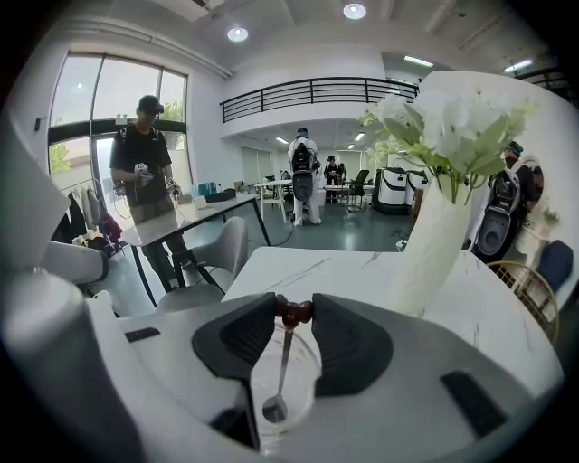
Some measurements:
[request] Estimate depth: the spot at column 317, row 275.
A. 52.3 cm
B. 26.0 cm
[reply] B
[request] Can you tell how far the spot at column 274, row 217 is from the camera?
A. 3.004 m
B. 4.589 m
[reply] A
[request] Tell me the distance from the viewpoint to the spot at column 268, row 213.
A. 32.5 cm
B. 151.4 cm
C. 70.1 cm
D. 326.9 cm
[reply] D
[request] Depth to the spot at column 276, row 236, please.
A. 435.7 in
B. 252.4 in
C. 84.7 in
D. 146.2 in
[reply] C
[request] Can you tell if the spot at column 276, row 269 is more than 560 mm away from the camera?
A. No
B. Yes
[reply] A
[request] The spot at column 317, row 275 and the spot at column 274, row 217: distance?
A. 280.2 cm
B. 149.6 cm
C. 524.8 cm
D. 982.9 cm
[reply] A
